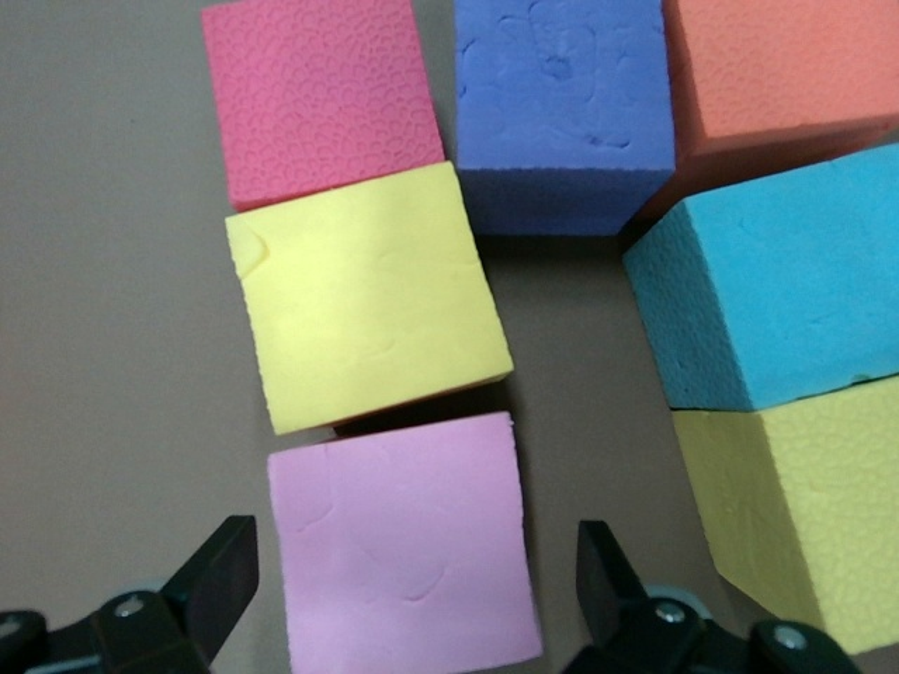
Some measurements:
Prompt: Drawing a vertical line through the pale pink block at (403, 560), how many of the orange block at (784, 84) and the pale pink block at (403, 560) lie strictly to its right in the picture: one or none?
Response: one

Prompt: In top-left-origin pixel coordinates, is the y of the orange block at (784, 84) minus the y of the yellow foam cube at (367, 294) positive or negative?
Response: negative

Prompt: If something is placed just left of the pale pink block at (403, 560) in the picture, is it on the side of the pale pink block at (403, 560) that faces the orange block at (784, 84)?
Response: no

